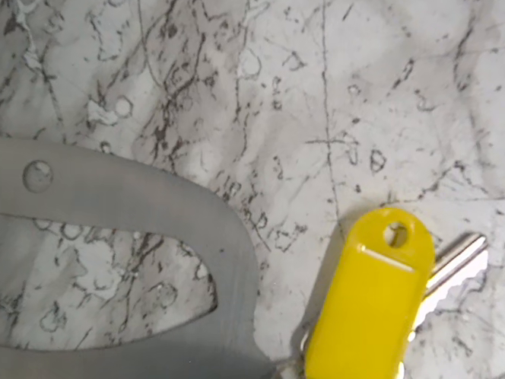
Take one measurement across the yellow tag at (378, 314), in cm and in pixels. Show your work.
True size: about 2.2 cm
Edge pixels: (326, 296), (412, 327)
Size in pixels = sqrt((412 - 326)^2 + (327 - 296)^2) = 91 px
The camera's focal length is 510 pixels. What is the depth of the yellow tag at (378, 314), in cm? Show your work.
Depth = focal length * true size / size in pixels = 510 * 2.2 / 91 = 12.3 cm
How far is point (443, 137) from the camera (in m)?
0.131
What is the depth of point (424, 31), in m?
0.133
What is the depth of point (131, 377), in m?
0.130
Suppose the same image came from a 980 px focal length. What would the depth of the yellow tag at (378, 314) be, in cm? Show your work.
Depth = focal length * true size / size in pixels = 980 * 2.2 / 91 = 23.7 cm
